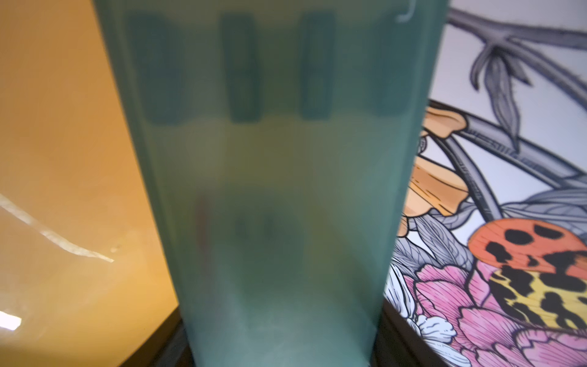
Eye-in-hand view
Figure out whether the spot at pixel <442, 83> or the spot at pixel <445, 241> is nearer the camera.
a: the spot at pixel <442, 83>
b: the spot at pixel <445, 241>
a: the spot at pixel <442, 83>

Figure out whether the spot at pixel <43, 58> or the spot at pixel <497, 101> is nearer the camera.
a: the spot at pixel <43, 58>
b: the spot at pixel <497, 101>
a: the spot at pixel <43, 58>

Figure out whether the spot at pixel <514, 229> or the spot at pixel <48, 262> is nearer the camera.
a: the spot at pixel <48, 262>
b: the spot at pixel <514, 229>
a: the spot at pixel <48, 262>

In the actual world, the spot at pixel <43, 58> is how far from the spot at pixel <43, 319>?
a: 237 millimetres
b: 32 millimetres
c: 121 millimetres
d: 62 millimetres
c: 121 millimetres

Tell me the distance from the viewpoint to the spot at pixel <43, 319>.
a: 67 millimetres
b: 173 millimetres
c: 108 millimetres
d: 278 millimetres
c: 108 millimetres

Q: distance between the spot at pixel <514, 229> and the spot at pixel <497, 101>?
a: 76 millimetres
b: 203 millimetres
c: 46 millimetres
d: 124 millimetres
a: 76 millimetres

